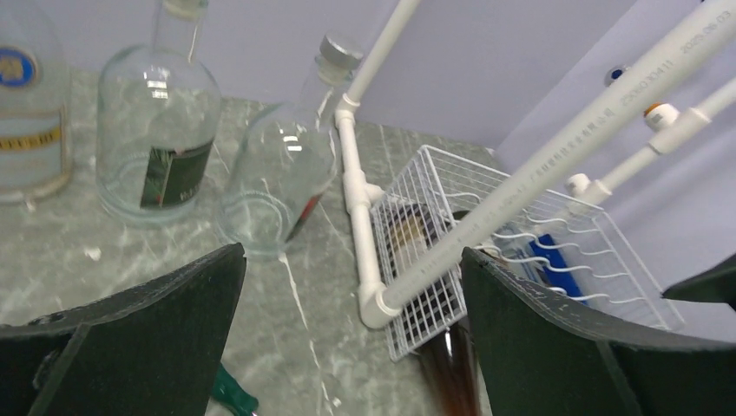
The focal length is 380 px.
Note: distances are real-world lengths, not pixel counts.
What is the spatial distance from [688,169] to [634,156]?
18.2 centimetres

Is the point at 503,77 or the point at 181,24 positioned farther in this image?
the point at 503,77

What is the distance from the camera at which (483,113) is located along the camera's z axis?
828 millimetres

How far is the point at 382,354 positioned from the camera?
410mm

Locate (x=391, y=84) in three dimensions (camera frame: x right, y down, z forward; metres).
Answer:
(0.044, -0.226, 0.670)

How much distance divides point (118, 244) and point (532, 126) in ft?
2.803

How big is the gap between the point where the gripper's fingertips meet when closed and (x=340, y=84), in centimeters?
18.8

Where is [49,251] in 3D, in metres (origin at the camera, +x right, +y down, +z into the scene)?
(-0.270, 0.035, 0.315)

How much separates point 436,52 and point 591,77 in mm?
373

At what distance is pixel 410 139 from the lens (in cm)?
75.8

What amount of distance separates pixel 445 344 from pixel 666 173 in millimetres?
583

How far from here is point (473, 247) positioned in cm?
31.9

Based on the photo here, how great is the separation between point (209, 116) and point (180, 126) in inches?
1.13

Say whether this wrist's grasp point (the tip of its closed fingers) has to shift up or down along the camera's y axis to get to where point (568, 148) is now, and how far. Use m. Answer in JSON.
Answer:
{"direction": "up", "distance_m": 0.058}

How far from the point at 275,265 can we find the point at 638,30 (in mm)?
800

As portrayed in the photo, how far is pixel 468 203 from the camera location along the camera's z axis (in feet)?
2.307

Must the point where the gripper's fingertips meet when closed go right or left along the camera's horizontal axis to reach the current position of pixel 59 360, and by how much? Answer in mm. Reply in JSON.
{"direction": "left", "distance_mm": 44}

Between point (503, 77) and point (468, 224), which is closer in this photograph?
point (468, 224)

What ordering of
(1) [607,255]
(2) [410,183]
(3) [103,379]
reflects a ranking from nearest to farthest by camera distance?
(3) [103,379]
(2) [410,183]
(1) [607,255]

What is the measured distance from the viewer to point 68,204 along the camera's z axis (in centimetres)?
34.7

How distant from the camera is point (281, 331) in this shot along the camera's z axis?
1.215 ft

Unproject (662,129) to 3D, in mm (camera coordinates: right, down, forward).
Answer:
(425, -116, 532)

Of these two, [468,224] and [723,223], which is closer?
[468,224]

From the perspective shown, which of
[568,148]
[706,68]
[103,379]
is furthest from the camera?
[706,68]

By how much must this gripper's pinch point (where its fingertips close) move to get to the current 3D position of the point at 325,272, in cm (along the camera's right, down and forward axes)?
(-4.3, 5.6, 29.4)

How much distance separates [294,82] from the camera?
593 millimetres

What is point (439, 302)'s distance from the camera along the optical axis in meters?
0.354
